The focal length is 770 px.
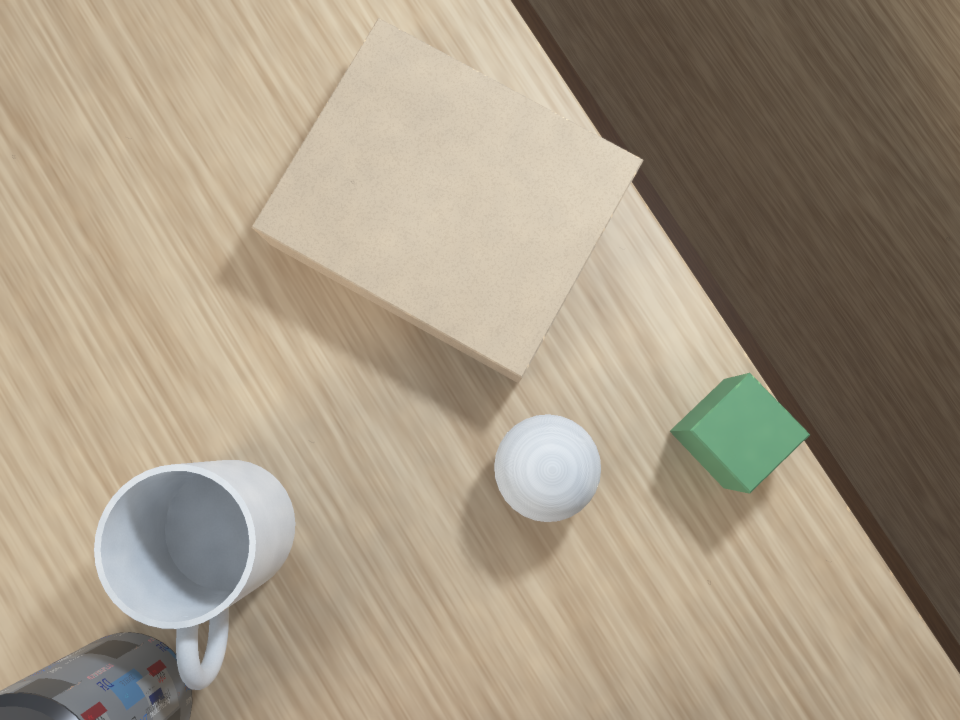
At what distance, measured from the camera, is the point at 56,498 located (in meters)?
0.43

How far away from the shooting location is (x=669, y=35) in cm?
88.6

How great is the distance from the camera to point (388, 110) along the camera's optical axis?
0.42 meters

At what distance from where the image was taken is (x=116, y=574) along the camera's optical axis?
1.198 feet

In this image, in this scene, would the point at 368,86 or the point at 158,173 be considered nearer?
the point at 368,86

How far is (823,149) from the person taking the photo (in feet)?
2.45

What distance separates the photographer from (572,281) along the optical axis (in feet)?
1.34

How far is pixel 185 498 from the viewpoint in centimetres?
43.2

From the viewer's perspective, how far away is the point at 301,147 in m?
0.42

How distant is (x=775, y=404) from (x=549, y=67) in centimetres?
23.8

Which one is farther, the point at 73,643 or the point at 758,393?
the point at 73,643

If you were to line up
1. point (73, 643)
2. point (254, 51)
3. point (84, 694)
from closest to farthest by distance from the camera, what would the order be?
point (84, 694) → point (73, 643) → point (254, 51)

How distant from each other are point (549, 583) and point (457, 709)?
85mm

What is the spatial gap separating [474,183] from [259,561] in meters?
0.22

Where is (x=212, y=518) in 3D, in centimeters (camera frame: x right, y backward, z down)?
(-15.0, -43.0, 8.9)

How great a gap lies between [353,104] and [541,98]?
0.379 ft

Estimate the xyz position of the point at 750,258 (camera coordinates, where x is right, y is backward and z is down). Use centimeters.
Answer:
(36.0, -102.0, -13.5)
